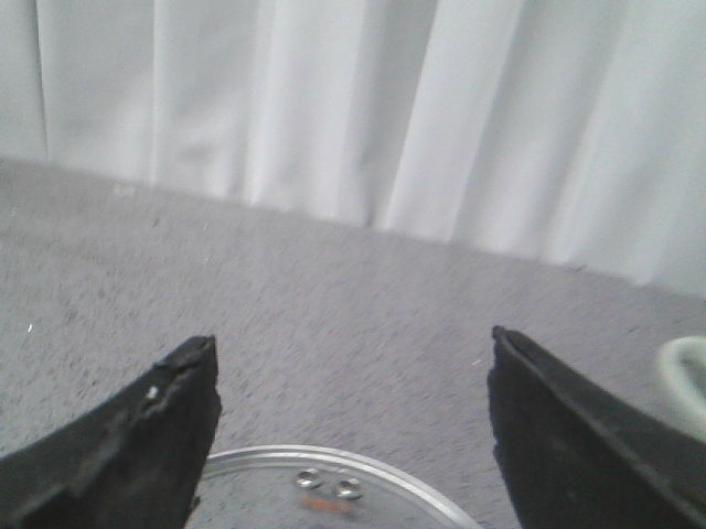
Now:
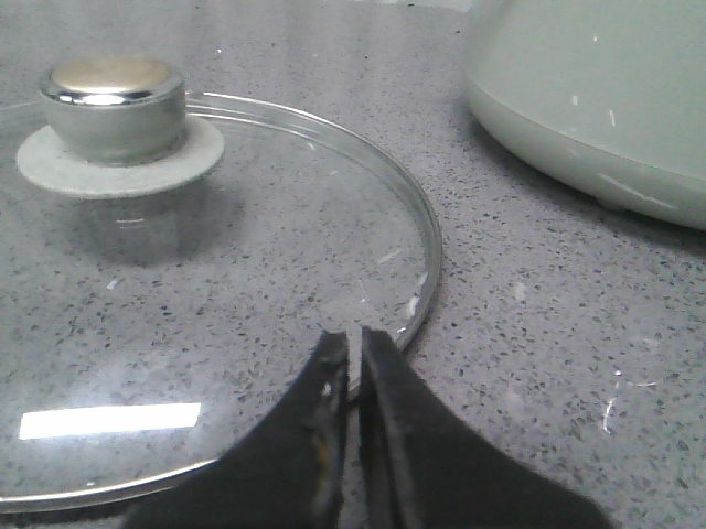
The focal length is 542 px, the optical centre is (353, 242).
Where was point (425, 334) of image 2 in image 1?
out of view
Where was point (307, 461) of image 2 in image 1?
on the gripper
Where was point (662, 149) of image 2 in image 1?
out of view
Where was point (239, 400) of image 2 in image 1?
out of view
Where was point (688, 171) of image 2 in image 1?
out of view
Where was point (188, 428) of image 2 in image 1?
out of view
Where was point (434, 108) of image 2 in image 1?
hidden
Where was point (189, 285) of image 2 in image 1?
out of view
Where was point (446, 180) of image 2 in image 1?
out of view
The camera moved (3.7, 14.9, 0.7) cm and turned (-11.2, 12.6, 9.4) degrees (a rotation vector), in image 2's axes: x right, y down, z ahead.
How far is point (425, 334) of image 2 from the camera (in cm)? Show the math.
In image 1: out of view, so can't triangulate
Depth by eye ≈ 18.9 cm
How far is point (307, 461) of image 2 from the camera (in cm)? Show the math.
In image 1: it moves with the camera, so can't triangulate
Depth by eye ≈ 6.5 cm
